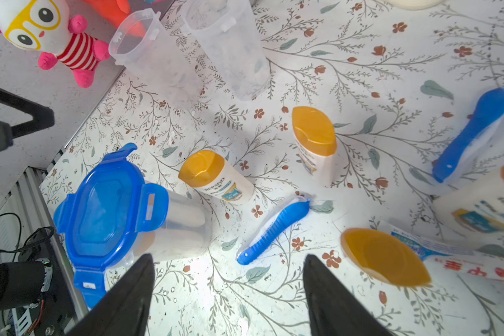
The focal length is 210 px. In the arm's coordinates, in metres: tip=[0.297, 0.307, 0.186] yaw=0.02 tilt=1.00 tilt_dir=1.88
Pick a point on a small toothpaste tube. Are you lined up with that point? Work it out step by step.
Small toothpaste tube: pixel (462, 260)
Spot straight below the gripper: (291, 265)
Error right in the image ≈ 0.141 m
Error up in the image ≈ 0.004 m
Image right, in the arm's axes = (cos(yaw), sin(yaw)) = (cos(0.02), sin(0.02)) = (1.000, 0.020)
Image up, in the arm's axes = (-sin(yaw), cos(yaw)) = (-0.020, 1.000)
Move = error right · image right + error up · image up = 0.141 · (1.000, 0.020) + 0.004 · (-0.020, 1.000) = (0.141, 0.007) m
New position = tip + move = (0.297, 0.307) + (0.141, 0.007) = (0.438, 0.314) m
Length of the move = √(0.141² + 0.007²) = 0.141 m
Lined up (within 0.02 m)? 0.141 ≥ 0.02, so no
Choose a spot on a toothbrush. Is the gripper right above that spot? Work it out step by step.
Toothbrush: pixel (294, 209)
Spot straight below the gripper: (291, 265)
Error right in the image ≈ 0.013 m
Error up in the image ≈ 0.053 m
Image right, in the arm's axes = (cos(yaw), sin(yaw)) = (cos(0.02), sin(0.02)) = (1.000, 0.020)
Image up, in the arm's axes = (-sin(yaw), cos(yaw)) = (-0.020, 1.000)
Move = error right · image right + error up · image up = 0.013 · (1.000, 0.020) + 0.053 · (-0.020, 1.000) = (0.012, 0.053) m
New position = tip + move = (0.297, 0.307) + (0.012, 0.053) = (0.309, 0.360) m
Length of the move = √(0.012² + 0.053²) = 0.054 m
Lined up (within 0.02 m)? 0.054 ≥ 0.02, so no
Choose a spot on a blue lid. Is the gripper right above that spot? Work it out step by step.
Blue lid: pixel (115, 207)
Spot straight below the gripper: (291, 265)
Error right in the image ≈ -0.111 m
Error up in the image ≈ 0.038 m
Image right, in the arm's axes = (cos(yaw), sin(yaw)) = (cos(0.02), sin(0.02)) = (1.000, 0.020)
Image up, in the arm's axes = (-sin(yaw), cos(yaw)) = (-0.020, 1.000)
Move = error right · image right + error up · image up = -0.111 · (1.000, 0.020) + 0.038 · (-0.020, 1.000) = (-0.112, 0.036) m
New position = tip + move = (0.297, 0.307) + (-0.112, 0.036) = (0.185, 0.343) m
Length of the move = √((-0.112)² + 0.036²) = 0.118 m
Lined up (within 0.02 m)? 0.118 ≥ 0.02, so no
